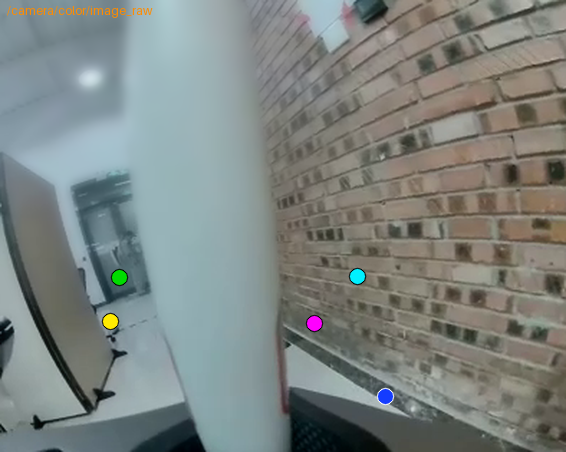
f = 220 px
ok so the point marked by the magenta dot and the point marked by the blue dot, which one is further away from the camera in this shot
the point marked by the magenta dot
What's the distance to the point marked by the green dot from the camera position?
4.47 m
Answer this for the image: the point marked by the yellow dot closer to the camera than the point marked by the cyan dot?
no
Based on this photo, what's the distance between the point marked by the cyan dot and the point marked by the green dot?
5.79 m
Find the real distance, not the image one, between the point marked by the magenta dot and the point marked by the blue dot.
0.52 m
